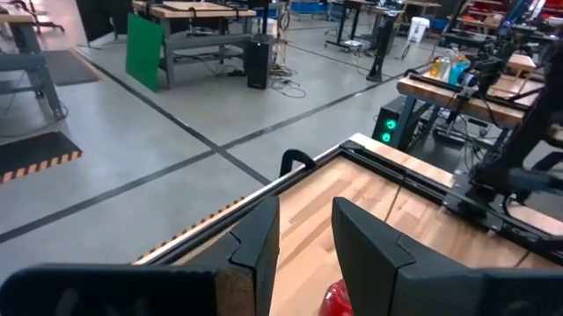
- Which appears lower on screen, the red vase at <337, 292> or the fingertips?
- The red vase at <337, 292>
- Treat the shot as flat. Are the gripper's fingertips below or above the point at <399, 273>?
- Above
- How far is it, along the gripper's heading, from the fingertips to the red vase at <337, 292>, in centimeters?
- 13.5 cm
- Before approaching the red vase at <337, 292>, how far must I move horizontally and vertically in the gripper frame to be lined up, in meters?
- Right 0.046 m, then down 0.177 m
